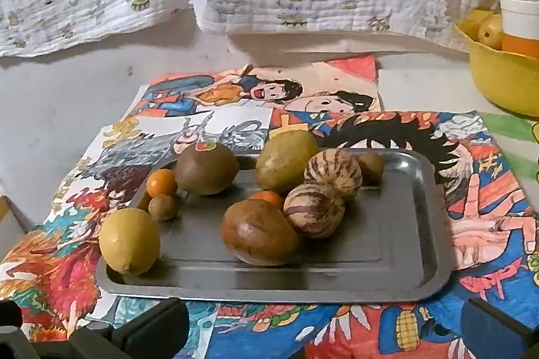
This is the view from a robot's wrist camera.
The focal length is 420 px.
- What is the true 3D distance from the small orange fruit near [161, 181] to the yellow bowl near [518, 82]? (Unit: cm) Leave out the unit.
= 42.3
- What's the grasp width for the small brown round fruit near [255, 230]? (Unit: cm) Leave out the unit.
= 6.7
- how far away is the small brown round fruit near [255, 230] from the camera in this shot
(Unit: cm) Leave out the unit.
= 32.7
